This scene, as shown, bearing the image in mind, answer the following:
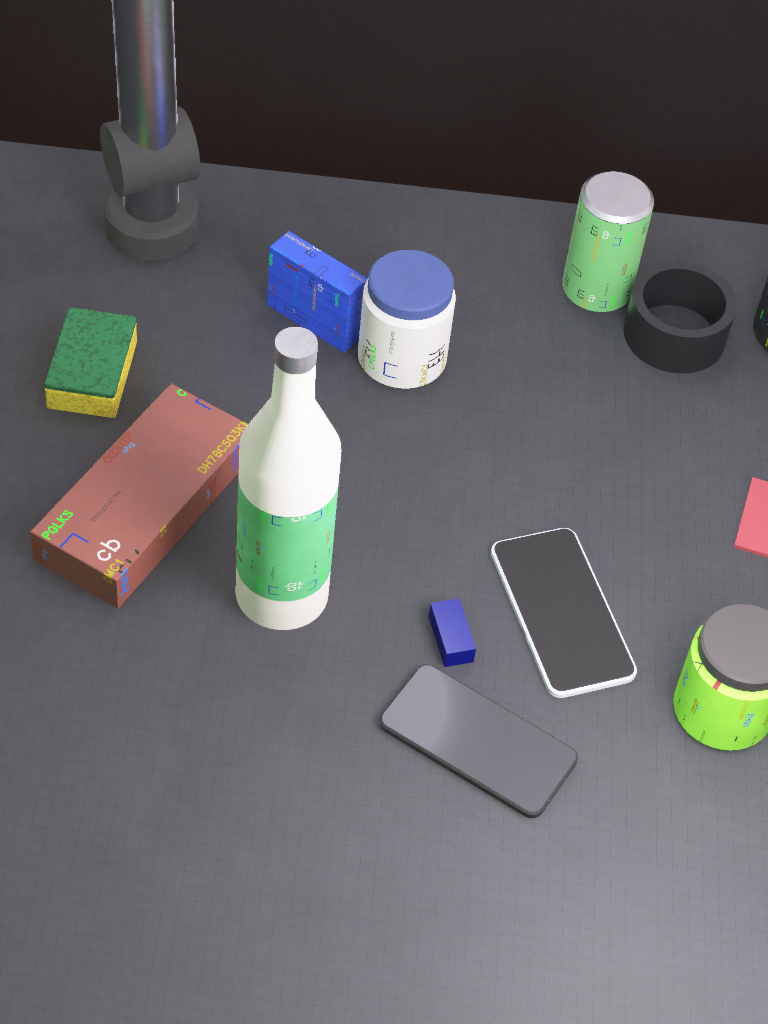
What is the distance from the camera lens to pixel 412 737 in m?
1.55

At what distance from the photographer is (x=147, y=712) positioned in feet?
5.09

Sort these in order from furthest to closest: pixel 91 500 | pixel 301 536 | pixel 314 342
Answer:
pixel 91 500 → pixel 301 536 → pixel 314 342

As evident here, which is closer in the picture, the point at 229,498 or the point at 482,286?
the point at 229,498

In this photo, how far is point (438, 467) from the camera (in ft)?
5.66

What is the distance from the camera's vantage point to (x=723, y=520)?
5.615 feet

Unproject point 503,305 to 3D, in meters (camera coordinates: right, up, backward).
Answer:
(0.111, 0.191, -1.848)

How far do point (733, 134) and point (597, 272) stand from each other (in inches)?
16.65

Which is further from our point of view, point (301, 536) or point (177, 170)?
point (177, 170)

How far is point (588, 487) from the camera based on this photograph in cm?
172.3

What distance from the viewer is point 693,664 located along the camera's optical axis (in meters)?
1.52

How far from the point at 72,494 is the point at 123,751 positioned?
227 mm

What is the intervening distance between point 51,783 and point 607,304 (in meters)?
0.69

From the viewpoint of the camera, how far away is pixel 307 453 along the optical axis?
145.2 cm

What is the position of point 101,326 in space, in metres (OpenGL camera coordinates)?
(-0.248, 0.163, -1.752)

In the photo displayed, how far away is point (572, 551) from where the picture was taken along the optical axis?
5.475 ft

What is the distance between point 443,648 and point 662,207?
0.82 meters
